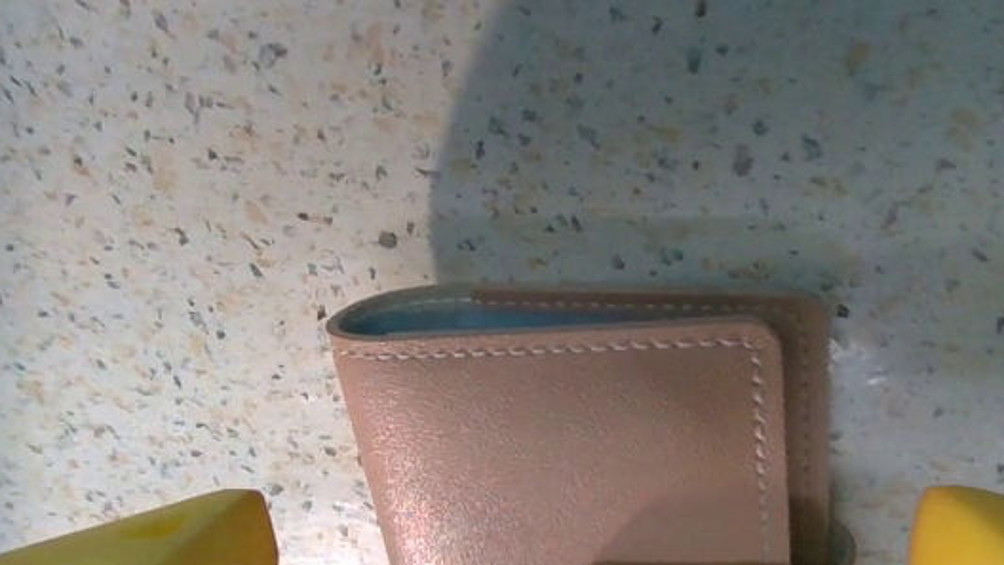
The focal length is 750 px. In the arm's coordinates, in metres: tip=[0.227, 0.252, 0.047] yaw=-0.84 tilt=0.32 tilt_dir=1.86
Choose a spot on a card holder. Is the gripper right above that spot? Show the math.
Card holder: at (577, 474)
Spot straight below the gripper: (623, 451)
Offset right in the picture ≈ -0.007 m
Offset up in the picture ≈ -0.005 m
Picture right, in the arm's axes = (cos(yaw), sin(yaw)) = (cos(-0.84), sin(-0.84)) = (0.667, -0.745)
Picture up, in the arm's axes = (-sin(yaw), cos(yaw)) = (0.745, 0.667)
Move = offset right · picture right + offset up · picture up = -0.007 · (0.667, -0.745) + (-0.005) · (0.745, 0.667) = (-0.008, 0.002) m
New position = tip + move = (0.227, 0.252) + (-0.008, 0.002) = (0.219, 0.254) m
Length of the move = √((-0.008)² + 0.002²) = 0.008 m
Lined up (within 0.02 m)? 0.008 < 0.02, so yes
